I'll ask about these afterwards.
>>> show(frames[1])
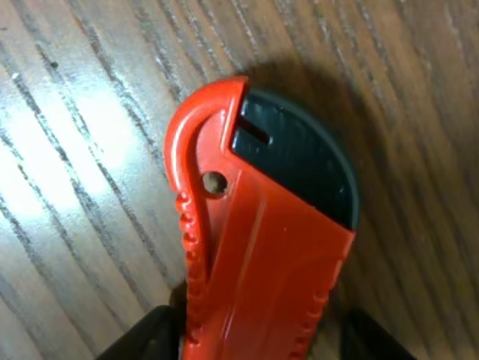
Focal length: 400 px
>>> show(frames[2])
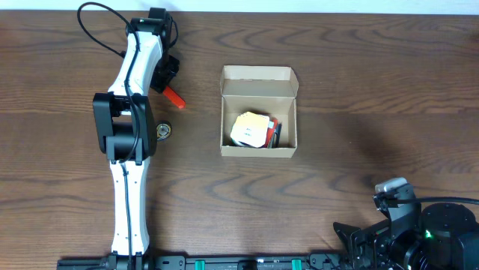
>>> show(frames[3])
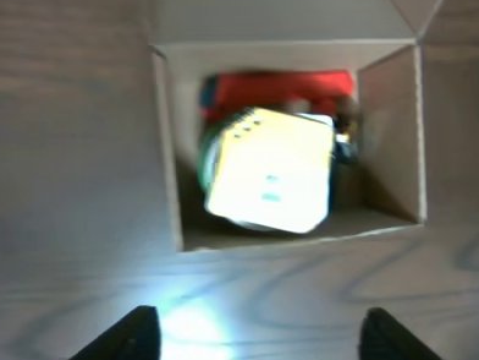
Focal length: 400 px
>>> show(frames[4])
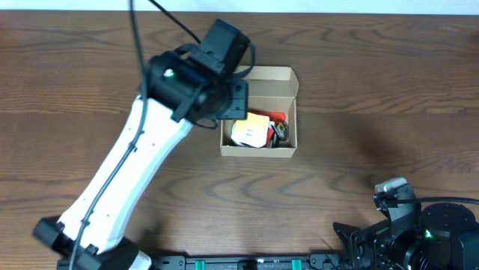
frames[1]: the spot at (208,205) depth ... 75 millimetres
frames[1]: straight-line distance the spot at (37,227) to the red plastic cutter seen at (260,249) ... 52 millimetres
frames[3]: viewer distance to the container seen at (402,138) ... 313 millimetres
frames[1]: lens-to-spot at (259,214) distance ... 73 millimetres
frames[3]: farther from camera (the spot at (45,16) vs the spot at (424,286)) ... the spot at (424,286)
